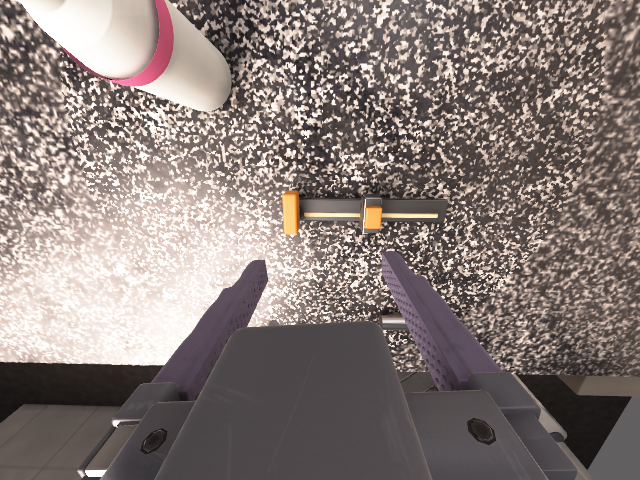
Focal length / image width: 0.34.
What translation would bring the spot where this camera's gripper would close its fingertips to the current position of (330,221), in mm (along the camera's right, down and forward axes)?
(10, -41, 115)

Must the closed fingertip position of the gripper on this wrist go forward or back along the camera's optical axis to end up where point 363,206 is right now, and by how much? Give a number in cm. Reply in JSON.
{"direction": "forward", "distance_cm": 7.4}

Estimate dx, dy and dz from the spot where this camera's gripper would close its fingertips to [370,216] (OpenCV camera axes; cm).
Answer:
(4.7, -4.2, 6.6)

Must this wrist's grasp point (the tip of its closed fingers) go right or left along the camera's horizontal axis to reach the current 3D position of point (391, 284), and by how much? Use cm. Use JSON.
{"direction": "right", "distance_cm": 4.0}

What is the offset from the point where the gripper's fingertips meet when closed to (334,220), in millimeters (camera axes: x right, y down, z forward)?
(14, -41, 104)

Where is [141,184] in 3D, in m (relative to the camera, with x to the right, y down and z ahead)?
(-0.205, -0.064, 0.273)

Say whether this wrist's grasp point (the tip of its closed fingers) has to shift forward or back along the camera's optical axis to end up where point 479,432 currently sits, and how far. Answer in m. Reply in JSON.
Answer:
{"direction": "back", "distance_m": 0.121}

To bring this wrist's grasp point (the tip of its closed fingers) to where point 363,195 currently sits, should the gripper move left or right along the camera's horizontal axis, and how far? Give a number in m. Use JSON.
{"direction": "right", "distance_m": 0.043}

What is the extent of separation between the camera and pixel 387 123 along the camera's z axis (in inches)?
9.69

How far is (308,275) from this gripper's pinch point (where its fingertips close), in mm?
143

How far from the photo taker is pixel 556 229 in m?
0.279

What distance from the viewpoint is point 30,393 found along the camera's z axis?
5.245 feet

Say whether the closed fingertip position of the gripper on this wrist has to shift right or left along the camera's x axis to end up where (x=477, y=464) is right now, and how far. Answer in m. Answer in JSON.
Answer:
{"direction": "right", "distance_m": 0.025}

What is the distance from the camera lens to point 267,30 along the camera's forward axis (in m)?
0.222

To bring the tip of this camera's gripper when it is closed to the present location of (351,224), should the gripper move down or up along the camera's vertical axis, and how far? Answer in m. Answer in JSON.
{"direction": "up", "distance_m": 0.037}

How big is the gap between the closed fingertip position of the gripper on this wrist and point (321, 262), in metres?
0.133

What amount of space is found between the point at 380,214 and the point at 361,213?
0.027 meters

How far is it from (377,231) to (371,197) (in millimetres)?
36

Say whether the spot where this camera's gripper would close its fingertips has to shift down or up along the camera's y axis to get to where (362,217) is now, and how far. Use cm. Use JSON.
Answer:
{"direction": "up", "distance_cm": 4.2}

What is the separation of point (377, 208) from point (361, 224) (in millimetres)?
29
